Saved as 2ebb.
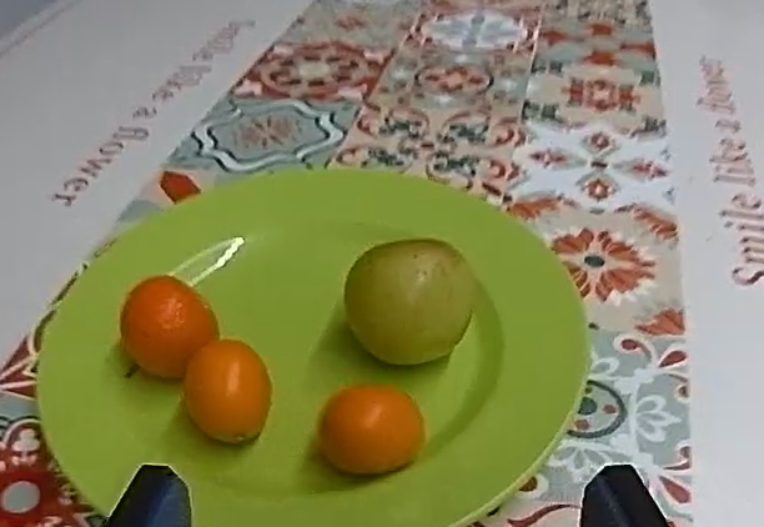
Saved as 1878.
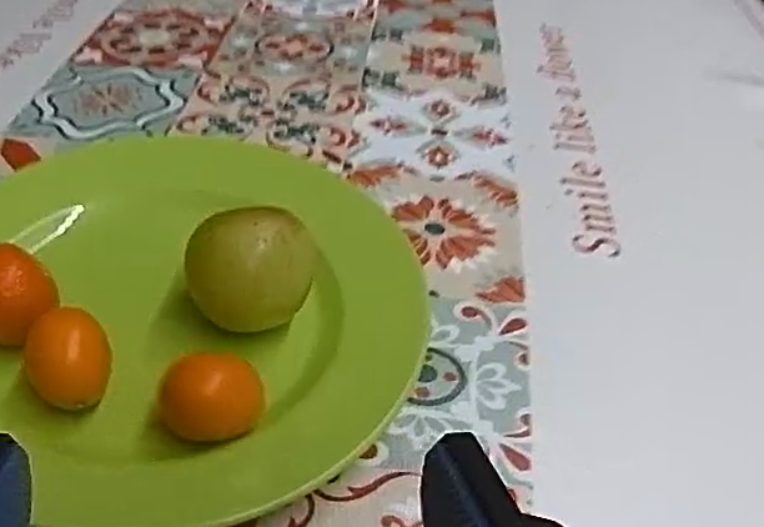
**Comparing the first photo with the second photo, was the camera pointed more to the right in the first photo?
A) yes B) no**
B) no

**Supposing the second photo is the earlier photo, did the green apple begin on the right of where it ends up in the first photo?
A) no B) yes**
A) no

